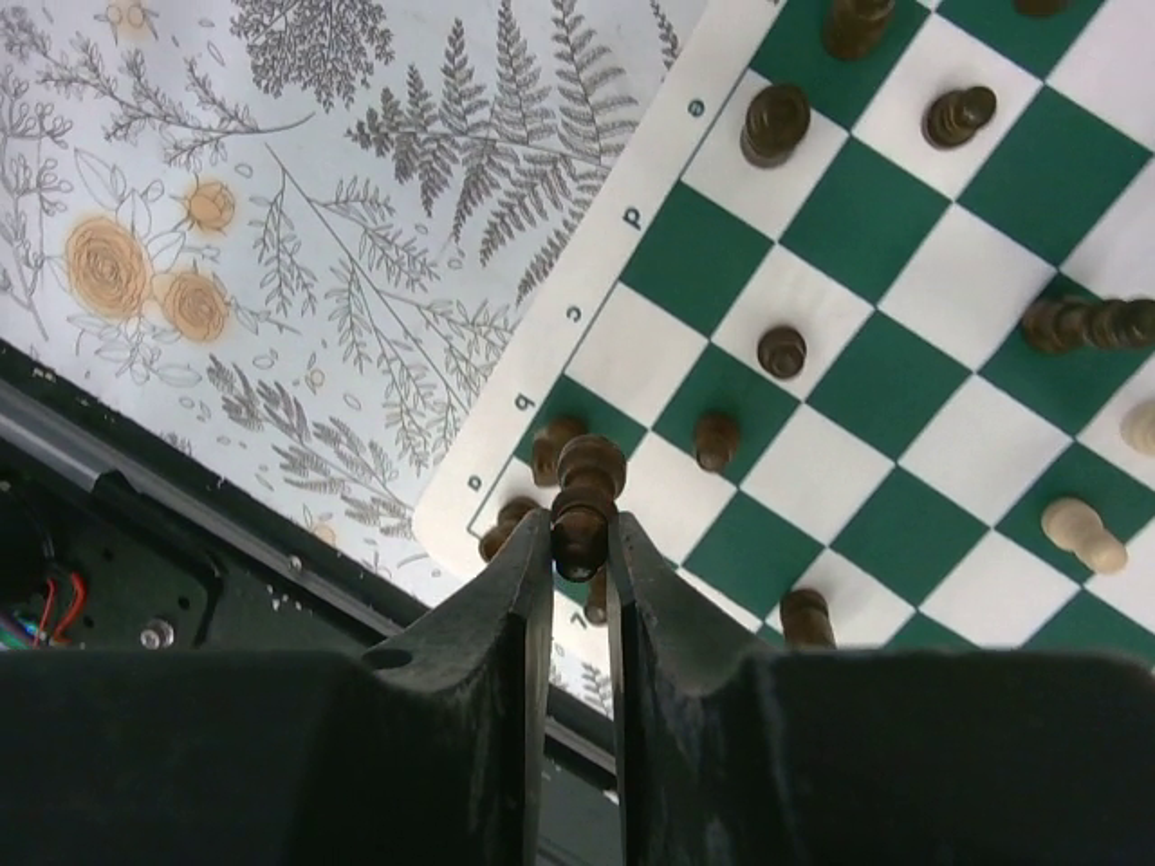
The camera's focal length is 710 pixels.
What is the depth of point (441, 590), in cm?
28.6
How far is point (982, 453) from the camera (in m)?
0.227
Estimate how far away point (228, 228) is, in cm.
26.3
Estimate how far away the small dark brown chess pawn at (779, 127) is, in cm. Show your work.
Physical span ~ 1.4 cm
Opposite edges: (748, 112), (800, 138)
Span in the image = sqrt((800 - 748)**2 + (138 - 112)**2) = 58 px
Distance = focal length * physical span / span in the image = 710 * 1.4 / 58 = 17.1 cm
